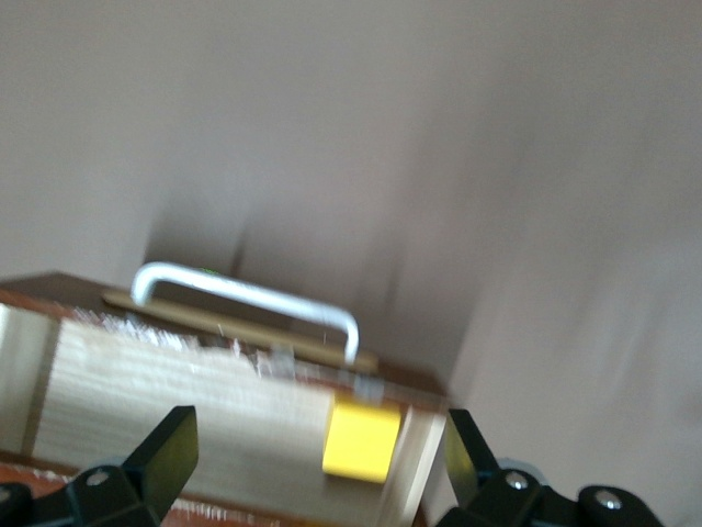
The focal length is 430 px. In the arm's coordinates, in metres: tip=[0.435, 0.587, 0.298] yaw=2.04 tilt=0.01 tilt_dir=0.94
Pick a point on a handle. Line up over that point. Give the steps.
Handle: at (327, 315)
Where the gripper would land: (336, 320)
Offset right in the image ≈ -0.007 m
Offset up in the image ≈ 0.005 m
Image right, in the arm's axes = (cos(yaw), sin(yaw)) = (cos(2.04), sin(2.04)) = (-0.452, 0.892)
Image up, in the arm's axes = (-sin(yaw), cos(yaw)) = (-0.892, -0.452)
Move = offset right × image right + offset up × image up = -0.007 × (-0.452, 0.892) + 0.005 × (-0.892, -0.452) = (-0.001, -0.009) m
Goal = tip + move = (0.435, 0.587) + (-0.001, -0.009) = (0.434, 0.578) m
Length of the move = √((-0.001)² + (-0.009)²) = 0.009 m
Already lined up (within 0.02 m)? 0.009 < 0.02, so yes
